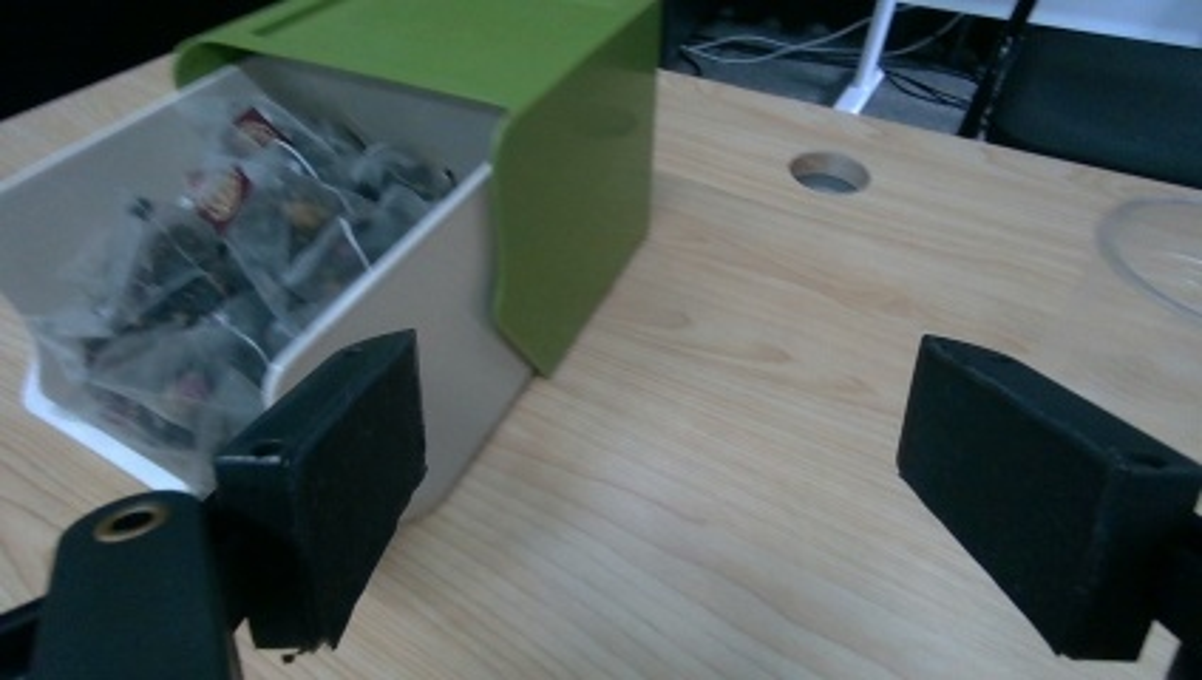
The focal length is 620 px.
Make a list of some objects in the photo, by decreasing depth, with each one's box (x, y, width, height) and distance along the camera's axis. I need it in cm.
- black chair: [961, 0, 241, 187], 78.9 cm
- clear plastic bag: [349, 144, 107, 57], 22.7 cm
- clear plastic bag: [187, 96, 179, 91], 22.5 cm
- clear plastic bag: [354, 184, 80, 80], 20.4 cm
- clear plastic bag: [31, 198, 218, 187], 18.3 cm
- white plastic bin: [0, 57, 530, 461], 18.1 cm
- clear plastic bag: [201, 164, 168, 170], 18.1 cm
- clear plastic bag: [88, 320, 181, 130], 18.1 cm

